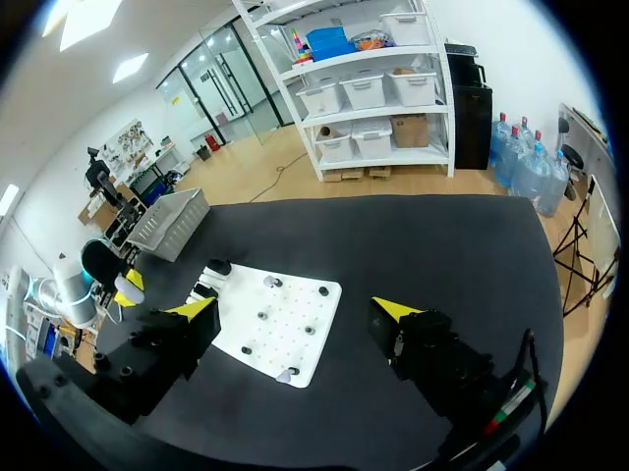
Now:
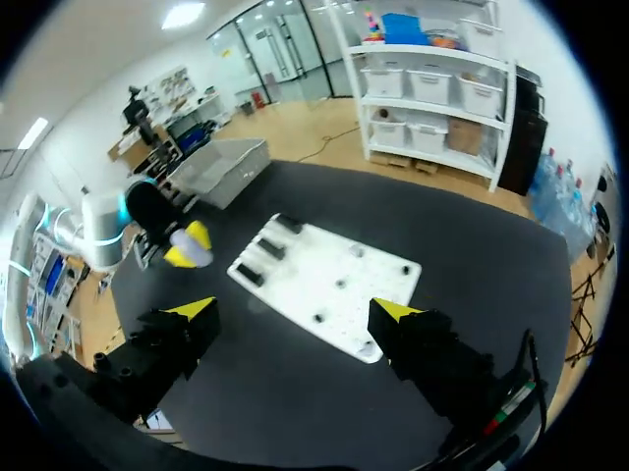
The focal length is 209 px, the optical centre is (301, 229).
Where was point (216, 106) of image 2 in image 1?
[174, 156]
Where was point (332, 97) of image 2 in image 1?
[281, 126]
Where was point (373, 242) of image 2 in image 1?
[296, 269]
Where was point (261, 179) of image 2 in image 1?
[202, 227]
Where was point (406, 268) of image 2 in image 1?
[324, 289]
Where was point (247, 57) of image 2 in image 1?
[195, 101]
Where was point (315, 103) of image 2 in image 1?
[266, 135]
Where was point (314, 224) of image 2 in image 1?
[242, 262]
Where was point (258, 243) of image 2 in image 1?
[196, 289]
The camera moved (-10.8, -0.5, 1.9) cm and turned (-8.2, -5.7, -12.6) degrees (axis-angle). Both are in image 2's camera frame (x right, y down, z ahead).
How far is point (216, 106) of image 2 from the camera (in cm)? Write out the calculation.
Same point in image 1: (174, 156)
Lens distortion: too large to triangulate
Depth ~ 369.4 cm
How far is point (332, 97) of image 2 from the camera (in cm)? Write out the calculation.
Same point in image 1: (281, 126)
Lens distortion: too large to triangulate
Depth ~ 316.1 cm
